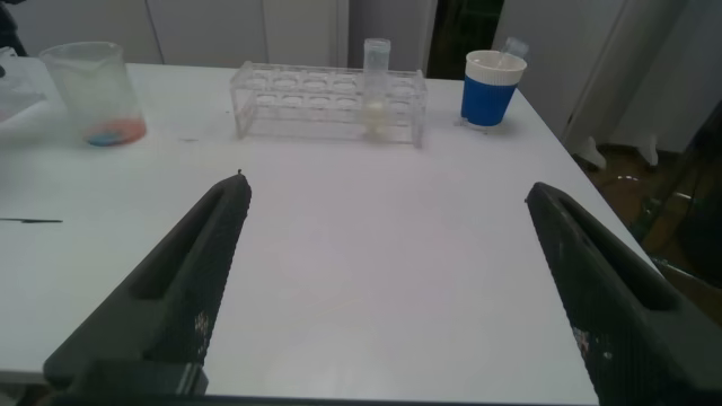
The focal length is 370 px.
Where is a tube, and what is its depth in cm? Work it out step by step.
Location: (376, 91)
Edges: (374, 141), (376, 38)
Size in the image = sqrt((376 - 374)^2 + (141 - 38)^2) = 103 px
Physical size ≈ 12.3 cm
Depth = focal length * physical size / size in the image = 370 * 12.3 / 103 = 44.2 cm
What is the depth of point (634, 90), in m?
1.655
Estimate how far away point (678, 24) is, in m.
1.473
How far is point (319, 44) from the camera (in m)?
1.121
